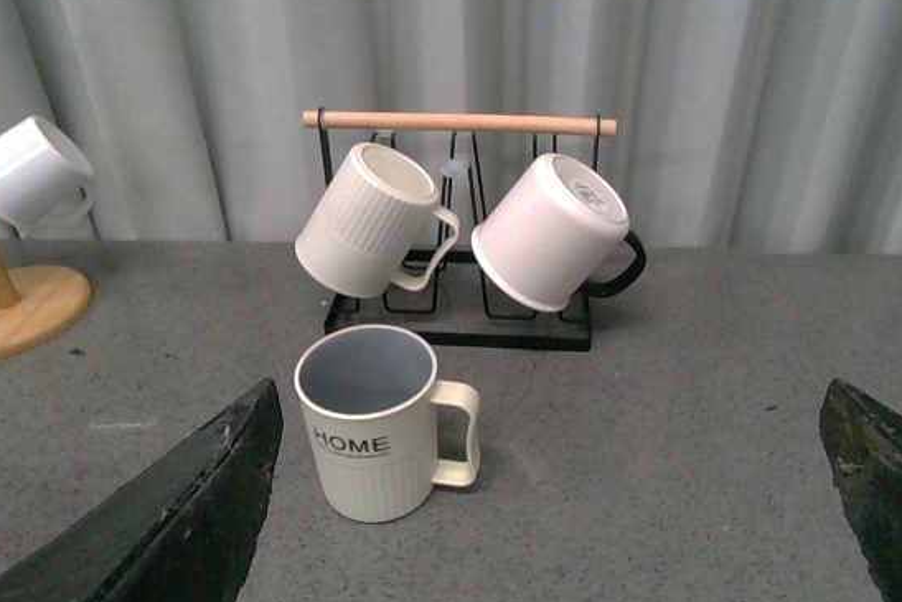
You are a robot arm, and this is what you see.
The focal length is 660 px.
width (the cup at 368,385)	98 millimetres.
